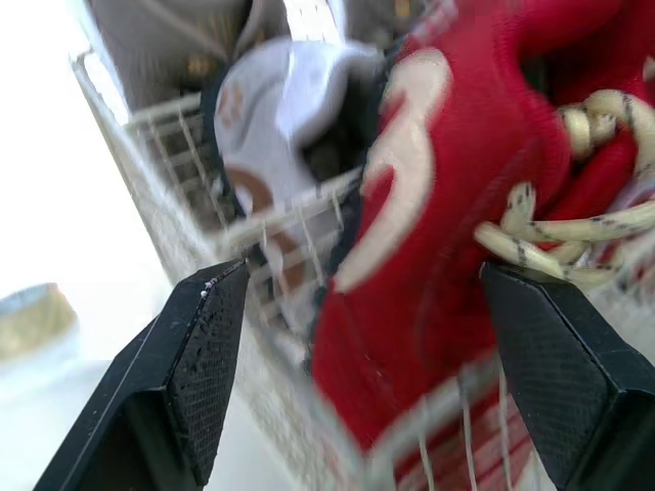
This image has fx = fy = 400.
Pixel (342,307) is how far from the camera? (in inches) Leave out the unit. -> 4.3
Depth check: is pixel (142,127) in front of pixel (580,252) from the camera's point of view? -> no
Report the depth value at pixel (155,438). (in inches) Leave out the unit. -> 2.4
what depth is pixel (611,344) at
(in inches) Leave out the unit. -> 2.5
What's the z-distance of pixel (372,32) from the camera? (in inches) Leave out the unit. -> 8.6
